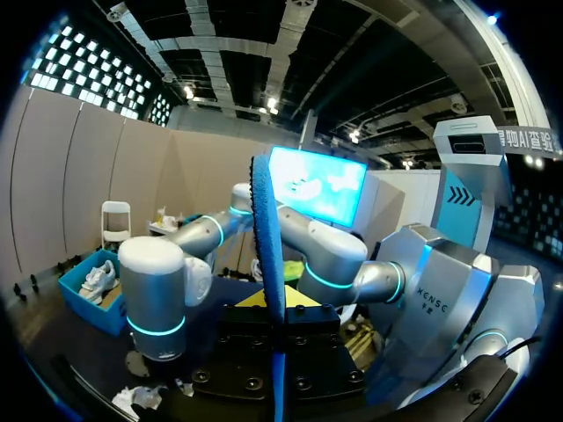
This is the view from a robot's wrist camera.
**Checking: how far is the spot at (353,155) from my camera right now, in centimetres? Answer in JSON.**
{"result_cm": 698}

**Find the depth of the spot at (281,184). Measure in centimetres. Answer in JSON.**
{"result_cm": 202}

**Is the spot at (331,249) farther from the camera than the spot at (177,160), or is it the other way around? Answer in JSON.**
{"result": "spot at (177,160)"}

